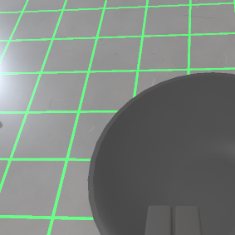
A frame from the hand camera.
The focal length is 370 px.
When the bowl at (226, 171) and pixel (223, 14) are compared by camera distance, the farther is pixel (223, 14).
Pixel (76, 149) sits 29 cm from the camera.
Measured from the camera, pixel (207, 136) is 26 cm away.
